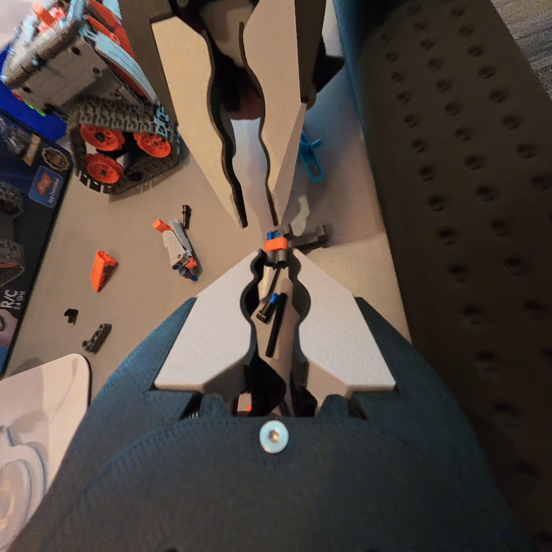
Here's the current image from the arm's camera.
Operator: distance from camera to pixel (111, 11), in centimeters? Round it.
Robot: 21
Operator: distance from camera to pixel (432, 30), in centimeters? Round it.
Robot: 17
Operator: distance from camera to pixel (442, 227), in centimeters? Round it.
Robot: 13
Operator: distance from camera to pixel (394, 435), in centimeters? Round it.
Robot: 5
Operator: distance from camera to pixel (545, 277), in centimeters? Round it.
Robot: 11
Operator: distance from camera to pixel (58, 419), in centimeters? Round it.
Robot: 22
